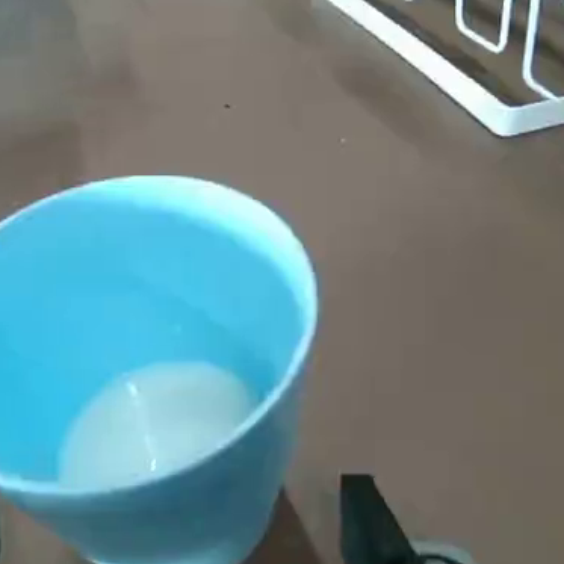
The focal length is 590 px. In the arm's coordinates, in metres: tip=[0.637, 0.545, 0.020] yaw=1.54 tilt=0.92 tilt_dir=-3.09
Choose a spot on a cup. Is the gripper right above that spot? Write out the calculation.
Cup: pixel (129, 348)
Where the gripper would land: (174, 479)
Offset right in the picture ~ -0.011 m
Offset up in the picture ~ 0.030 m
Picture right, in the arm's axes = (cos(yaw), sin(yaw)) = (cos(1.54), sin(1.54)) = (0.031, 1.000)
Picture up, in the arm's axes = (-sin(yaw), cos(yaw)) = (-1.000, 0.031)
Move = offset right * picture right + offset up * picture up = -0.011 * (0.031, 1.000) + 0.030 * (-1.000, 0.031) = (-0.030, -0.010) m
New position = tip + move = (0.637, 0.545) + (-0.030, -0.010) = (0.607, 0.535) m
Length of the move = sqrt((-0.030)**2 + (-0.010)**2) = 0.032 m
Lined up (within 0.02 m)? 0.032 >= 0.02, so no
